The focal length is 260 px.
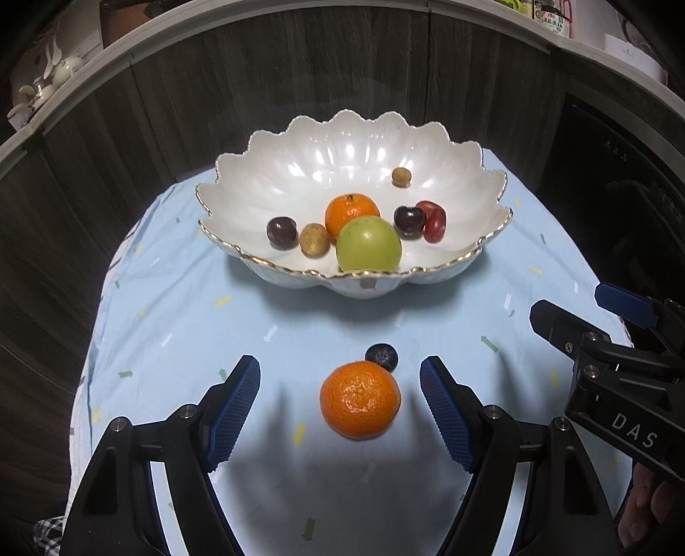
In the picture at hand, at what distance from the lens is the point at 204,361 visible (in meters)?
0.176

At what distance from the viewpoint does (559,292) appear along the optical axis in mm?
186

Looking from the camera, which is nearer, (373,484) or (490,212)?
(373,484)

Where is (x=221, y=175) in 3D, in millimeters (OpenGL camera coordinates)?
(-121, 119, -233)

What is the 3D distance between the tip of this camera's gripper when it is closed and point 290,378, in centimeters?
5.6

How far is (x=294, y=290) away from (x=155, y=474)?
18.8 centimetres

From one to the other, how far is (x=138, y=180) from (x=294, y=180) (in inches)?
19.11

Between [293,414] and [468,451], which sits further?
[293,414]

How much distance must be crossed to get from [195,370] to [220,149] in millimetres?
495

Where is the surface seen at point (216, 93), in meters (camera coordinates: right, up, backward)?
(-0.239, 0.386, -0.365)

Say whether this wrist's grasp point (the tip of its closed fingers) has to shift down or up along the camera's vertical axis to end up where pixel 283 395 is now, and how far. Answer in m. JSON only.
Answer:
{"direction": "down", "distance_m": 0.035}

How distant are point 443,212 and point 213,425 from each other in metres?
0.236

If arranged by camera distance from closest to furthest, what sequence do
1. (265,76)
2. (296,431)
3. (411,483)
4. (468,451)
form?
1. (468,451)
2. (411,483)
3. (296,431)
4. (265,76)

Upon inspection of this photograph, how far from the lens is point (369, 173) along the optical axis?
30.3 cm

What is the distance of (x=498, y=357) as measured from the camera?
162 millimetres

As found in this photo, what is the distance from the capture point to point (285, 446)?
0.141 meters

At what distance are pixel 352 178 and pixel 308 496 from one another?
0.319 meters

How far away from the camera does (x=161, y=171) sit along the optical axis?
466mm

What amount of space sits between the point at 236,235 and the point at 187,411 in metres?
0.165

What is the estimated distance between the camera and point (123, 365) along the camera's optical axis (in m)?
0.168

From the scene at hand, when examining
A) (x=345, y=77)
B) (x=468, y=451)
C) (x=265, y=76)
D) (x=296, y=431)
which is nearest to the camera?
(x=468, y=451)

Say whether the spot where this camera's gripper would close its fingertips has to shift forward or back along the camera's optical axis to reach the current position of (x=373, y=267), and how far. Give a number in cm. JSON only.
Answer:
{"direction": "forward", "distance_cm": 4.4}

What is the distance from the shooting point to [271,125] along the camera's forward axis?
45.2 centimetres

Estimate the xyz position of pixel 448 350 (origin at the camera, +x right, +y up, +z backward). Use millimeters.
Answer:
(77, -42, -172)

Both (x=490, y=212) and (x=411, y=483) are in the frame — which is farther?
(x=490, y=212)

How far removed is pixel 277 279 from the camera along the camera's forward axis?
0.162 meters

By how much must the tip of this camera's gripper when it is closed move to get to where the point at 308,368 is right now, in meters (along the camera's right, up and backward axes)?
(-0.020, -0.018, -0.043)
